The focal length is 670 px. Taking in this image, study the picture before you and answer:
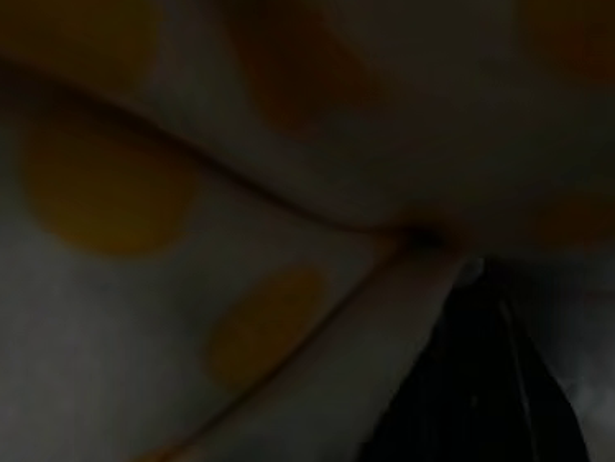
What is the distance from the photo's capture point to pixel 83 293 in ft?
0.211

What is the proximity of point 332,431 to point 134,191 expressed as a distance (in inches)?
1.27

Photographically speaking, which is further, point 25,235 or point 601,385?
point 601,385

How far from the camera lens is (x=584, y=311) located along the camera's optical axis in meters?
0.088

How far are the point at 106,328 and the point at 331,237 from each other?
0.086ft

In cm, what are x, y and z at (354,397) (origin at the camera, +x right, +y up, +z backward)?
(0.5, -1.8, -7.4)

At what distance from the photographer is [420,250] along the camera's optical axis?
81 mm

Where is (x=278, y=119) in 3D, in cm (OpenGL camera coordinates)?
(-0.3, 1.1, -6.6)

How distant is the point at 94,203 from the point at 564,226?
51 millimetres

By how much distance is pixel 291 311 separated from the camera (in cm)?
7.5

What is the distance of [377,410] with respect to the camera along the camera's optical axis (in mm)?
74

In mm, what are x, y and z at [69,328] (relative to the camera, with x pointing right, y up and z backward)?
(-22, -9, -64)

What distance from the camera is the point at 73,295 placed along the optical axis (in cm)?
6.4

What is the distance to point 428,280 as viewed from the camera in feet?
0.261

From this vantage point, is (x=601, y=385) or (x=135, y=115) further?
(x=601, y=385)

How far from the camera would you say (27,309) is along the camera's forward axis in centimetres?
6.3

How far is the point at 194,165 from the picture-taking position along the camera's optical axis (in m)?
0.067

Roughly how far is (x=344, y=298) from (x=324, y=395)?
0.011m
